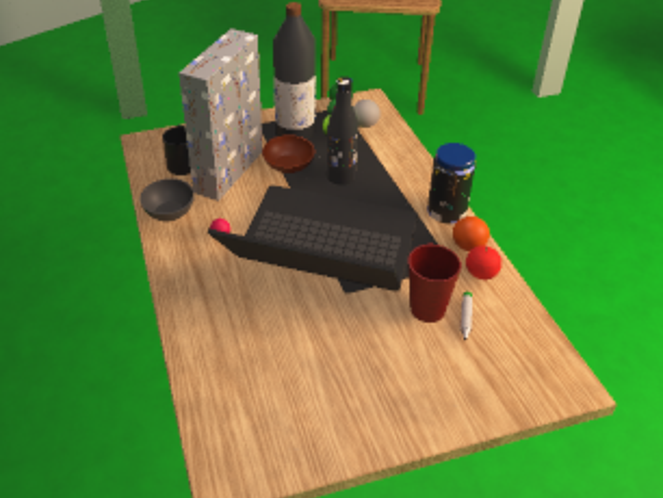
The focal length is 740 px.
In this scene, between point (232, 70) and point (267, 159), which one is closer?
point (232, 70)

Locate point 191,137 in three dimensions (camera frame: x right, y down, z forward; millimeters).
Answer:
(-266, -213, 1381)

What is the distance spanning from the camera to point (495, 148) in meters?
2.77

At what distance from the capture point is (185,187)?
144.9 centimetres

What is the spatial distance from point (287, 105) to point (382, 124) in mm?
247

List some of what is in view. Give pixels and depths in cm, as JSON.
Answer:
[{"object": "cup", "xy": [432, 293], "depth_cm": 120.8}, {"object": "bottle", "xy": [343, 135], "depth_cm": 142.6}, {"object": "bowl", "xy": [289, 154], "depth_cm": 157.6}]

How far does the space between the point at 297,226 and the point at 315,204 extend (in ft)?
0.23

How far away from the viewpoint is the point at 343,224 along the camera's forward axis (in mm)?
1415

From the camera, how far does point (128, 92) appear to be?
2.77m

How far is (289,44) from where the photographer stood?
4.732ft

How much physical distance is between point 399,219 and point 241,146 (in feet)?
1.15

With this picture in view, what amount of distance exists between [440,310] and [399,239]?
0.620ft

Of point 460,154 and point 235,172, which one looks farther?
point 235,172

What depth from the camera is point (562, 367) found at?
1.22 metres

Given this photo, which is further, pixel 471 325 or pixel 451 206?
pixel 451 206

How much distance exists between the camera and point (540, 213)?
252.1 cm

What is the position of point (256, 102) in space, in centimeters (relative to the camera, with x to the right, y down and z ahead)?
(-15.2, -29.9, 148.3)

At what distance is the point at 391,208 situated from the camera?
1.45 m
